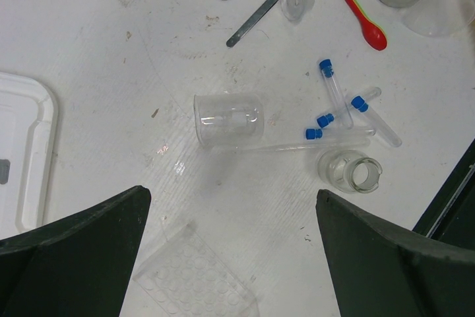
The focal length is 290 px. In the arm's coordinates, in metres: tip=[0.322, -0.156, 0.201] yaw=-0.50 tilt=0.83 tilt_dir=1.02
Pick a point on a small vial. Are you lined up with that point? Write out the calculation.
Small vial: pixel (342, 115)
Going straight down, the gripper lands at: (228, 167)
Gap right in the picture ≈ 0.136 m
Gap up in the picture ≈ 0.063 m
Picture right, in the arm's axes = (cos(yaw), sin(yaw)) = (cos(-0.50), sin(-0.50)) = (0.878, -0.479)
Picture up, in the arm's axes = (-sin(yaw), cos(yaw)) = (0.479, 0.878)
Move = gap right × picture right + gap up × picture up = 0.136 × (0.878, -0.479) + 0.063 × (0.479, 0.878) = (0.150, -0.010) m
New position = tip + move = (0.322, -0.156) + (0.150, -0.010) = (0.472, -0.166) m
Length of the move = √(0.150² + (-0.010)²) = 0.150 m
Lined up (within 0.02 m)? 0.150 ≥ 0.02, so no
